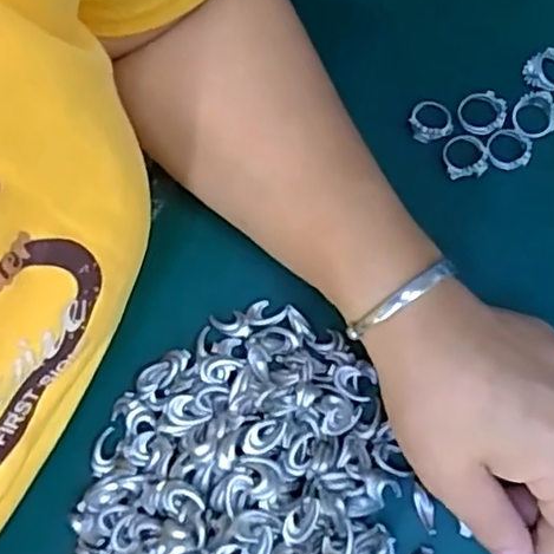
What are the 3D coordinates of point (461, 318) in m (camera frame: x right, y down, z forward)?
(0.071, 0.015, 0.262)

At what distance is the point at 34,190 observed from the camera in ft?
0.680

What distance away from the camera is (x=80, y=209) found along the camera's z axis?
22.5cm

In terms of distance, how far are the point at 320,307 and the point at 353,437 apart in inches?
2.37

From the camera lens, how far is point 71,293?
238mm

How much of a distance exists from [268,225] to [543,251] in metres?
0.133

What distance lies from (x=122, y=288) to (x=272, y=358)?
86 mm

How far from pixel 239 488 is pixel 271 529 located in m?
0.021

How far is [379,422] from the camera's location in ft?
1.024

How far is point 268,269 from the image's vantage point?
33.7 centimetres

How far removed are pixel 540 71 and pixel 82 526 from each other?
29.9cm

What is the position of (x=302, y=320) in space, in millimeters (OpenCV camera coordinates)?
(13, 19, 327)

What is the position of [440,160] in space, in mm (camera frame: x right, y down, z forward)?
(82, -59, 336)

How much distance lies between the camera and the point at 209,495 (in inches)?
12.06

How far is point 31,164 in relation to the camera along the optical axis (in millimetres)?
201

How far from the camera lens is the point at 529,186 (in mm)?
328

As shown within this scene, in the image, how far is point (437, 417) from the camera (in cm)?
25.7

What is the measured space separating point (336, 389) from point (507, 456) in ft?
0.281
